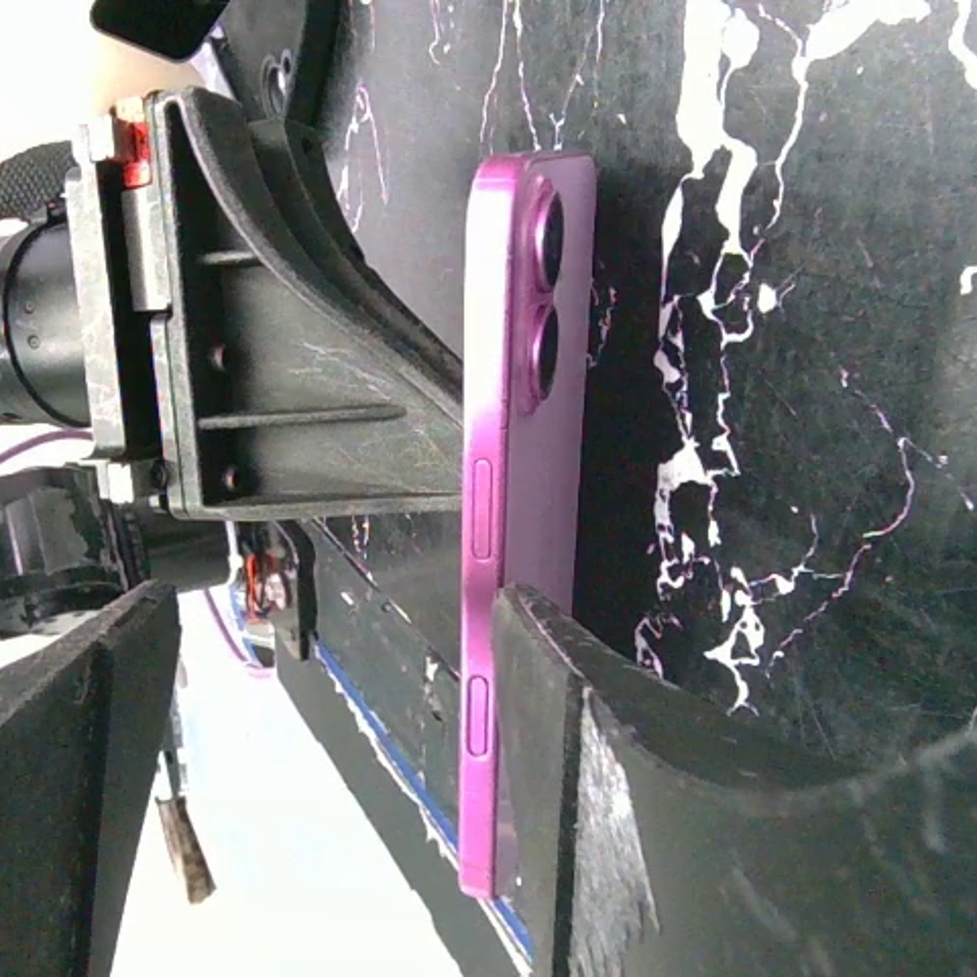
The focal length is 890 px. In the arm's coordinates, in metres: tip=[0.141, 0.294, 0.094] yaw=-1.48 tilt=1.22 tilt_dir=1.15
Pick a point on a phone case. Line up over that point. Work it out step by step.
Phone case: pixel (520, 408)
Spot straight below the gripper: (695, 523)
Gap right in the image: about 0.001 m
Gap up in the image: about 0.030 m
Image right, in the arm's axes = (cos(yaw), sin(yaw)) = (cos(-1.48), sin(-1.48)) = (0.091, -0.996)
Image up, in the arm's axes = (-sin(yaw), cos(yaw)) = (0.996, 0.091)
Move = gap right * image right + gap up * image up = 0.001 * (0.091, -0.996) + 0.030 * (0.996, 0.091) = (0.030, 0.002) m
New position = tip + move = (0.141, 0.294) + (0.030, 0.002) = (0.171, 0.296) m
Length of the move = sqrt(0.030^2 + 0.002^2) = 0.030 m
Lined up before the move (within 0.02 m)? 0.030 >= 0.02, so no
